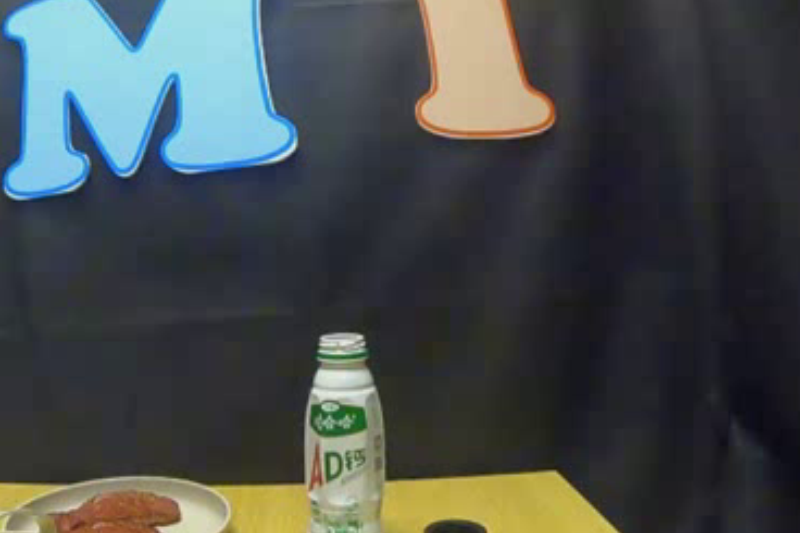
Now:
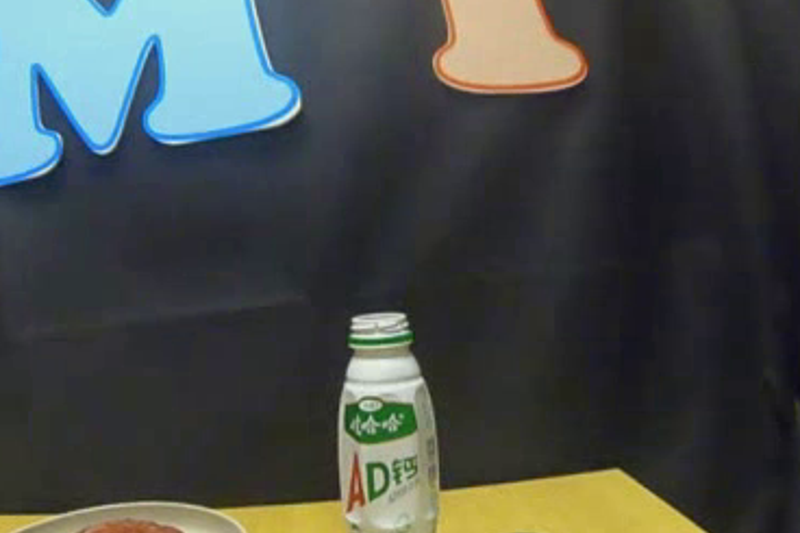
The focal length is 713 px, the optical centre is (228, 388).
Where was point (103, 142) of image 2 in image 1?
[125, 166]
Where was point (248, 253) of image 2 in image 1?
[246, 270]
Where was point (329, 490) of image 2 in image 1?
[297, 474]
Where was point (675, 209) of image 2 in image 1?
[626, 245]
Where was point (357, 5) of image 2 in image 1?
[354, 52]
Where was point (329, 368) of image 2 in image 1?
[304, 374]
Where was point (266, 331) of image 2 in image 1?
[258, 338]
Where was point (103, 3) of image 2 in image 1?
[130, 39]
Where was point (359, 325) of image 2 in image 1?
[325, 342]
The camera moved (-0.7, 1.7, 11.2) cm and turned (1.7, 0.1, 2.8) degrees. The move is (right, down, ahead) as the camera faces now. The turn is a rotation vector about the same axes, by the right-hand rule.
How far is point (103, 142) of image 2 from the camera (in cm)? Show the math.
Same point in image 1: (125, 166)
Lens distortion: too large to triangulate
Estimated depth ≈ 61.8 cm
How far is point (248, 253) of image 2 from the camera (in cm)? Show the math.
Same point in image 1: (246, 270)
Lens distortion: too large to triangulate
Estimated depth ≈ 61.8 cm
